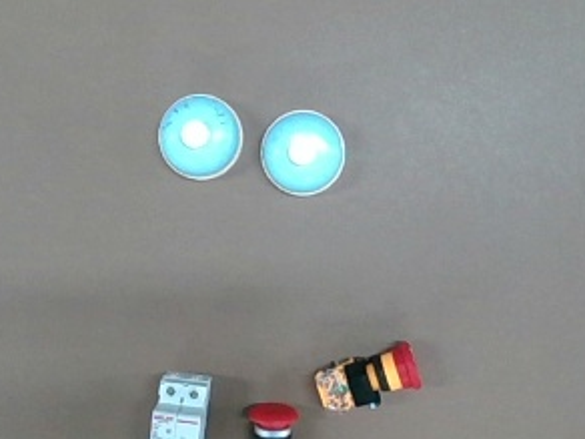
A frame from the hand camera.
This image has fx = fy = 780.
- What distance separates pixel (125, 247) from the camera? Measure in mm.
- approximately 611 millimetres
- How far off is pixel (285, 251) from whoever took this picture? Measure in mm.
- approximately 606 millimetres
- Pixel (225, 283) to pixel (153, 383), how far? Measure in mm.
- approximately 101 millimetres
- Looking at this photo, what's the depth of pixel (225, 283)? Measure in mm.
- approximately 609 millimetres
